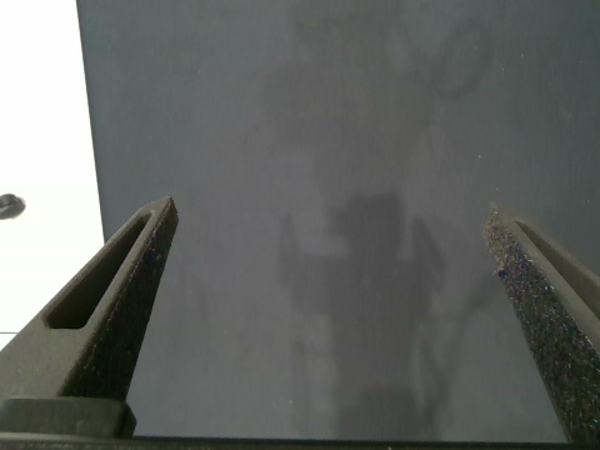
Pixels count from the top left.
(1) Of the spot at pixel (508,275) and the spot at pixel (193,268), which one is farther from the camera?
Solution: spot at pixel (193,268)
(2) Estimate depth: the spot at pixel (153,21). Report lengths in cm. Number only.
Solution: 34.6
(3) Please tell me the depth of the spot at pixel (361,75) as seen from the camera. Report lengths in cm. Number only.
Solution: 32.2
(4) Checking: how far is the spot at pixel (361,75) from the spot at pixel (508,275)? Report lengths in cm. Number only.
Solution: 24.9
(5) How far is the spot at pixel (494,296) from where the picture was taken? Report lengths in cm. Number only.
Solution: 32.1
